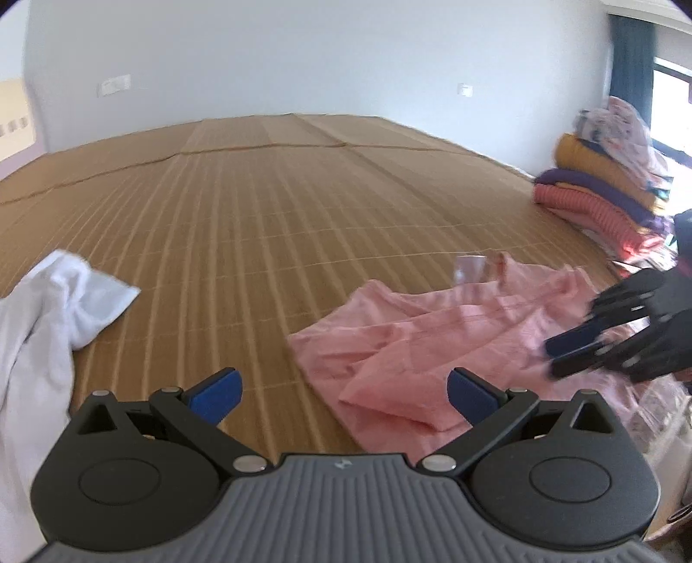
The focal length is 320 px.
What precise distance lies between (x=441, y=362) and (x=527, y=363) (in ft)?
0.243

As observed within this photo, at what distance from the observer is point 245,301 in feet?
0.834

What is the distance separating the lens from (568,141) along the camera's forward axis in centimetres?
45.0

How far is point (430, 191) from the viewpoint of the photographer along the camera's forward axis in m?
0.511

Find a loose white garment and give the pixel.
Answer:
(43,312)

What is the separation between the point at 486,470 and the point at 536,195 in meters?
0.648

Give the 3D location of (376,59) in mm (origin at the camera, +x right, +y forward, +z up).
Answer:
(176, 1457, 1286)

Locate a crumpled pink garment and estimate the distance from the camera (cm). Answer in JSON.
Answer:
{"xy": [432, 328], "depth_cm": 24.4}

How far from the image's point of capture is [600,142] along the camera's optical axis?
1.222ft

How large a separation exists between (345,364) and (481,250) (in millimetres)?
243

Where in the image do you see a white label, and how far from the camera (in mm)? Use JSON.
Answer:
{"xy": [469, 269], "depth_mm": 297}

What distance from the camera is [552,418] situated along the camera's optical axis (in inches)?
2.92

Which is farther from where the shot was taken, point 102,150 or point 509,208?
point 102,150

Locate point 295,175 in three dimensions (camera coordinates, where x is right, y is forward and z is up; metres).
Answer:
(-0.085, 0.527, 0.200)

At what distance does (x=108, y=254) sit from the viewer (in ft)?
0.958

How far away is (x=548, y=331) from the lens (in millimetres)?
250

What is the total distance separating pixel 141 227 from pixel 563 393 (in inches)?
18.74

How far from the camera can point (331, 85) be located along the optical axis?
1498 mm

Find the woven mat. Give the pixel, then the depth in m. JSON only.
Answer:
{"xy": [281, 195], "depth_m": 0.441}

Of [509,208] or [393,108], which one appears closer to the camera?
[509,208]
